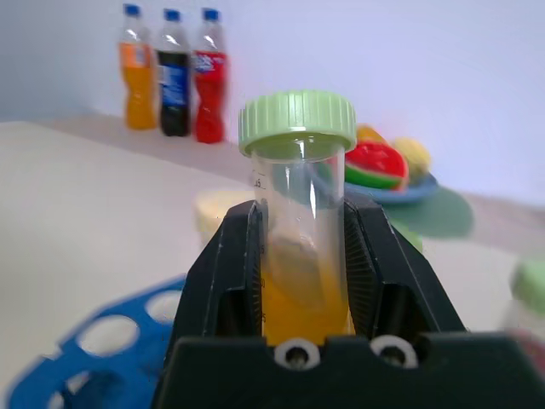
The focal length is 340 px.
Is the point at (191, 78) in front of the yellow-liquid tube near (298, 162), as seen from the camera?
no

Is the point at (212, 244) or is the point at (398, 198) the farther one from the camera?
the point at (398, 198)

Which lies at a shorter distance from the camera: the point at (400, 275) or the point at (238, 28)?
the point at (400, 275)

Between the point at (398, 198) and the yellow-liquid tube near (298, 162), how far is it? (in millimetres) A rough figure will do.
405 mm

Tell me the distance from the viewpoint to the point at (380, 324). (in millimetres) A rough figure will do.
68 mm

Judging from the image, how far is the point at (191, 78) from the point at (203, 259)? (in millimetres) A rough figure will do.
723 mm

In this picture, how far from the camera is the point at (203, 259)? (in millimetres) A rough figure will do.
73 mm

